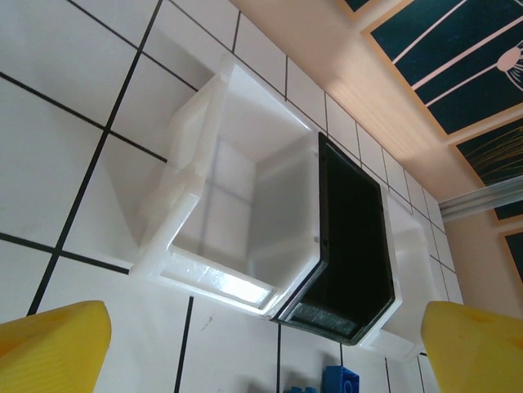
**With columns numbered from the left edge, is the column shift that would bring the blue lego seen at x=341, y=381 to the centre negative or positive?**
negative

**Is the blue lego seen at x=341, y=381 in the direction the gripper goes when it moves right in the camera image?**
yes

